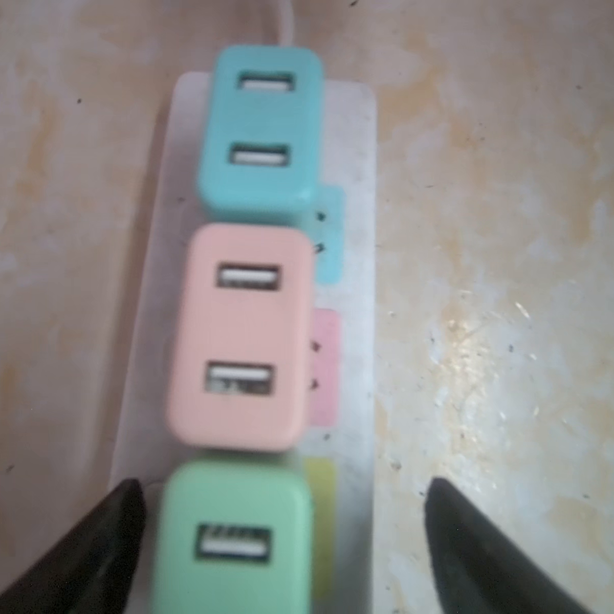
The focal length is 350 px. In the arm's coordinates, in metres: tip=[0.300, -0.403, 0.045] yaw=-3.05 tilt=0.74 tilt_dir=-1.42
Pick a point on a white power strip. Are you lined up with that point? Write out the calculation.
White power strip: pixel (149, 453)
Spot straight below the gripper: (282, 503)
Error right in the picture ≈ -0.039 m
Error up in the picture ≈ 0.012 m
Picture right, in the arm's axes = (cos(yaw), sin(yaw)) = (cos(-3.05), sin(-3.05)) = (-0.996, -0.091)
Picture up, in the arm's axes = (-sin(yaw), cos(yaw)) = (0.091, -0.996)
Move = error right × picture right + error up × picture up = -0.039 × (-0.996, -0.091) + 0.012 × (0.091, -0.996) = (0.040, -0.008) m
Goal = tip + move = (0.300, -0.403) + (0.040, -0.008) = (0.340, -0.411) m
Length of the move = √(0.040² + (-0.008)²) = 0.041 m
Lined up (within 0.02 m)? 0.041 ≥ 0.02, so no
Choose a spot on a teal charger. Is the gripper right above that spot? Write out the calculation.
Teal charger: pixel (262, 144)
Spot straight below the gripper: (282, 503)
Error right in the picture ≈ -0.001 m
Error up in the picture ≈ 0.072 m
Picture right, in the arm's axes = (cos(yaw), sin(yaw)) = (cos(-3.05), sin(-3.05)) = (-0.996, -0.091)
Picture up, in the arm's axes = (-sin(yaw), cos(yaw)) = (0.091, -0.996)
Move = error right × picture right + error up × picture up = -0.001 × (-0.996, -0.091) + 0.072 × (0.091, -0.996) = (0.008, -0.072) m
Goal = tip + move = (0.300, -0.403) + (0.008, -0.072) = (0.308, -0.475) m
Length of the move = √(0.008² + (-0.072)²) = 0.072 m
Lined up (within 0.02 m)? 0.072 ≥ 0.02, so no
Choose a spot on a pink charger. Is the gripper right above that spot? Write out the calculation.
Pink charger: pixel (241, 369)
Spot straight below the gripper: (282, 503)
Error right in the picture ≈ -0.005 m
Error up in the picture ≈ 0.030 m
Picture right, in the arm's axes = (cos(yaw), sin(yaw)) = (cos(-3.05), sin(-3.05)) = (-0.996, -0.091)
Picture up, in the arm's axes = (-sin(yaw), cos(yaw)) = (0.091, -0.996)
Move = error right × picture right + error up × picture up = -0.005 × (-0.996, -0.091) + 0.030 × (0.091, -0.996) = (0.008, -0.029) m
Goal = tip + move = (0.300, -0.403) + (0.008, -0.029) = (0.308, -0.432) m
Length of the move = √(0.008² + (-0.029)²) = 0.030 m
Lined up (within 0.02 m)? 0.030 ≥ 0.02, so no
